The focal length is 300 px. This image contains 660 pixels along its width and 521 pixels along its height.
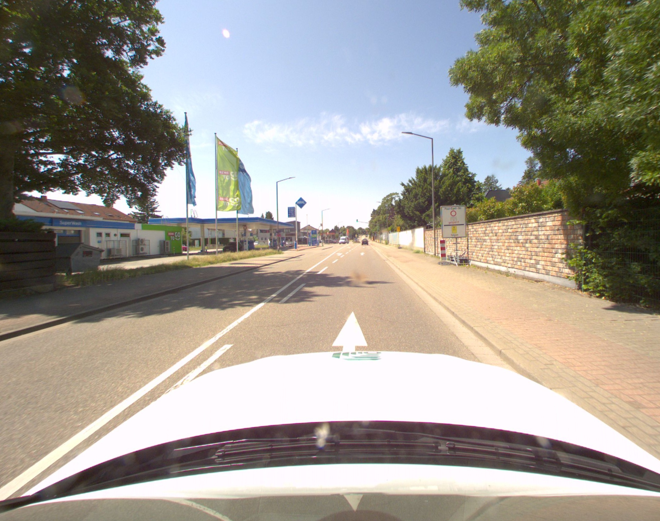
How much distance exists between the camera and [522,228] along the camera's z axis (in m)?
9.39

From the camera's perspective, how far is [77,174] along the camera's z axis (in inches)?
613

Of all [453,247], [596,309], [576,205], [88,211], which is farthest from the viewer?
[88,211]

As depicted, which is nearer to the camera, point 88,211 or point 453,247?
point 453,247

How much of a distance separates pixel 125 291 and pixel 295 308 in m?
6.91

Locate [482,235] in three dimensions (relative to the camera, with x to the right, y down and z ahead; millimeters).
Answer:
(7021, -1132, 13369)

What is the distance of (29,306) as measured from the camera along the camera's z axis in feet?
27.5

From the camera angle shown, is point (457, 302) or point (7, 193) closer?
point (457, 302)

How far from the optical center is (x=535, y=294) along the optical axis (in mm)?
6674

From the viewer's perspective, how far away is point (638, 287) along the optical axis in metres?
5.48

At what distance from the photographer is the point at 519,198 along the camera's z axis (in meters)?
10.9

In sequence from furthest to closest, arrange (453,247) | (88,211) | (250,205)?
1. (88,211)
2. (250,205)
3. (453,247)

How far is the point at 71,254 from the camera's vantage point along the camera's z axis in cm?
1468

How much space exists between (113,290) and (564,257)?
44.6 ft

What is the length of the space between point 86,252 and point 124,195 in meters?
3.14

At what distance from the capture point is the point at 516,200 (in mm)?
11293

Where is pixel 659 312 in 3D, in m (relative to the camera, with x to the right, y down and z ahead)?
(5.41, 0.86, 4.64)

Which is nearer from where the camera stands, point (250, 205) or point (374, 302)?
point (374, 302)

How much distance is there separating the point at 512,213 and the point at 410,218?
18912 millimetres

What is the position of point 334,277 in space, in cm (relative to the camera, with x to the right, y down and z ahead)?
(23, 63, 1222)

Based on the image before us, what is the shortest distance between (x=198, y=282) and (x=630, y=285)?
12883 millimetres

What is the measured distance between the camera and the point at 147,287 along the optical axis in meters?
10.9

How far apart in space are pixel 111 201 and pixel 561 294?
21.6 metres
